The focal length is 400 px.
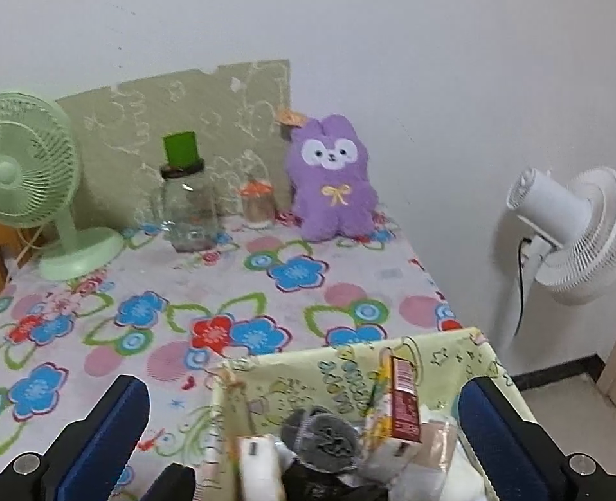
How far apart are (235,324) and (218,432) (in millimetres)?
251

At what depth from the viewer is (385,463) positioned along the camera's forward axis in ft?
0.689

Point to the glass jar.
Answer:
(188, 208)

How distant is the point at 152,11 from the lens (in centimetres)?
56.5

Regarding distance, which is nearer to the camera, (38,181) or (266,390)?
(266,390)

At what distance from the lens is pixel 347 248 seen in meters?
0.605

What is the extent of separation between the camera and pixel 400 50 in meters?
0.644

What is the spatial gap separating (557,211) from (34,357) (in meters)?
0.859

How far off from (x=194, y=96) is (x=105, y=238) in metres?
0.300

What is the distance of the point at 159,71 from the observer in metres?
0.619

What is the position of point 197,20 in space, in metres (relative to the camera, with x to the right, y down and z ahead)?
(-0.188, -0.401, 0.585)

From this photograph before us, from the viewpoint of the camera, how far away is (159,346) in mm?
427

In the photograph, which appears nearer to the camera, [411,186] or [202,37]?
[202,37]

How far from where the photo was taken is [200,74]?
63.3 cm

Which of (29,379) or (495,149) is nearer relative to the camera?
(29,379)

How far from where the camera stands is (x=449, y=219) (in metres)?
0.810

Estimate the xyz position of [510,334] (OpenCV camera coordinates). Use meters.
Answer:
(0.481, 0.195, 0.838)

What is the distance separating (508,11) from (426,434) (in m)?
0.778
